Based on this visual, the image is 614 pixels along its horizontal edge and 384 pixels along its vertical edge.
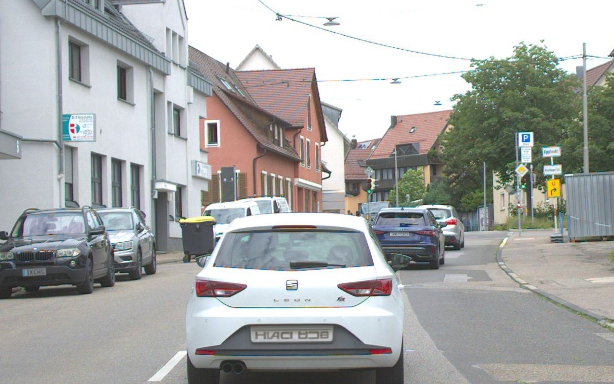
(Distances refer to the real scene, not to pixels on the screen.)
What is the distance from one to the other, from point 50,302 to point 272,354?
16.3 m

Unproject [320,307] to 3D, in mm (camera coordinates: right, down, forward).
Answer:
(98, 850, 11921)

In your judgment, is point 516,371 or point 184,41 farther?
point 184,41

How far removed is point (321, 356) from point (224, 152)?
220ft

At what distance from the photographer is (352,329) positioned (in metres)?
11.9

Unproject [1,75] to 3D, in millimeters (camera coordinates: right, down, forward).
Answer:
(-8665, -3280, 45940)

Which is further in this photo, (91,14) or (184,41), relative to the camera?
(184,41)

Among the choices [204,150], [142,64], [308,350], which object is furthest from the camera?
[204,150]

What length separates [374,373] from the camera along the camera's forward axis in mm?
11969

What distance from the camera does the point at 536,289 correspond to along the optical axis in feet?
95.4

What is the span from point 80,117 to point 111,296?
19062mm

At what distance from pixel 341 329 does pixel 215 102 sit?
5482 cm

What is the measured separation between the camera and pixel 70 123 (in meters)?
46.4

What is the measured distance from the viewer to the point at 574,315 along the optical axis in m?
22.7

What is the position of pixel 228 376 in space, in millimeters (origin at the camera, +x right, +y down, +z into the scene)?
(-595, 1382, 12140)

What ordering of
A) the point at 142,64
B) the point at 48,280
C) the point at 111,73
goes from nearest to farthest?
1. the point at 48,280
2. the point at 111,73
3. the point at 142,64

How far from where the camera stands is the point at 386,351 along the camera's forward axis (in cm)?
1194

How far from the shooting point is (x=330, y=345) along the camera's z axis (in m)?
11.9

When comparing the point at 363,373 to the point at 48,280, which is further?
the point at 48,280

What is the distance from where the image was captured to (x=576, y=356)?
16535 mm

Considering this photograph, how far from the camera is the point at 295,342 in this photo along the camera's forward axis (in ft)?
39.0

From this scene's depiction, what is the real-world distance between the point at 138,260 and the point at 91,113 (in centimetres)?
1416

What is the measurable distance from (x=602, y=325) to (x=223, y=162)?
193 ft
